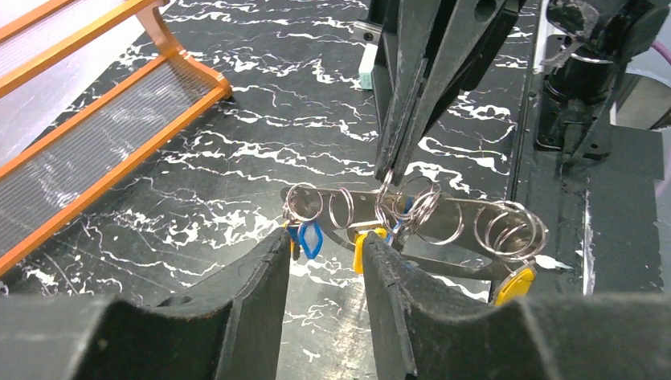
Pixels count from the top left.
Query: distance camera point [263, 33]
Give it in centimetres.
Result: About 61.1 cm from the camera.
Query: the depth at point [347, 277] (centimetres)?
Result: Looks like 33.7 cm.
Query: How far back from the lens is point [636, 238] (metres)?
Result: Looks like 0.311 m.
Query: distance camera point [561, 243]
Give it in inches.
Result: Somewhere near 12.7 in.
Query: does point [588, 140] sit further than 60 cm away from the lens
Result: no
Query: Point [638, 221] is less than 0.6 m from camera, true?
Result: yes
